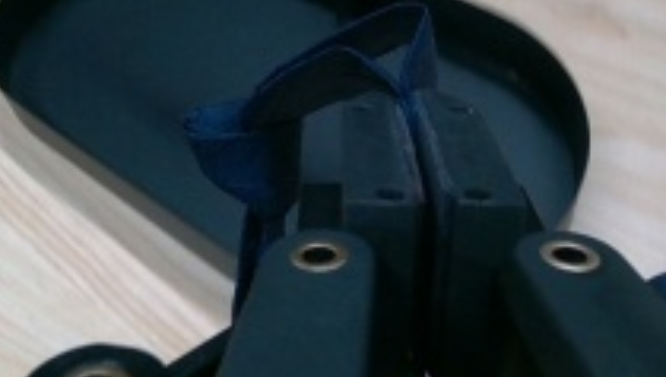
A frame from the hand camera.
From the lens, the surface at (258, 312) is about 7 centimetres away.
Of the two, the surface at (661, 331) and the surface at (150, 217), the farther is the surface at (150, 217).
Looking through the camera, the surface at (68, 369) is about 6 centimetres away.
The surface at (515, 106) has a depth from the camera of 29 centimetres.
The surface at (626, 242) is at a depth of 25 centimetres.
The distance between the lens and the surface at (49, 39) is 36 centimetres.
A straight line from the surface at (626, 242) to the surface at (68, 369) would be 23 centimetres long.
